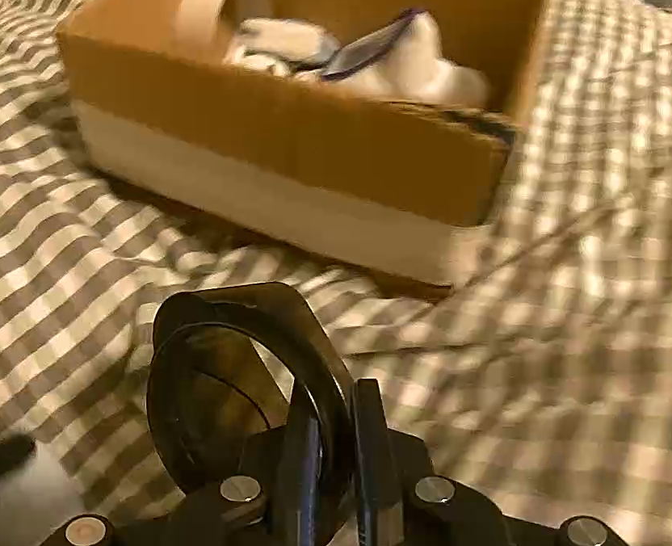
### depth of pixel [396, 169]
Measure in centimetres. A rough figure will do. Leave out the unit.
18

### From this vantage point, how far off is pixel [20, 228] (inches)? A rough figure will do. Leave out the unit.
8

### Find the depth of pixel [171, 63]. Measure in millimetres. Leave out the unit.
176

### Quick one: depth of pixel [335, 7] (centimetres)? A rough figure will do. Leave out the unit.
32

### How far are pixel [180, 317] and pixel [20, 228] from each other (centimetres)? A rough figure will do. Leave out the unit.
15

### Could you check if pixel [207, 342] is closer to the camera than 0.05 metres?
Nope

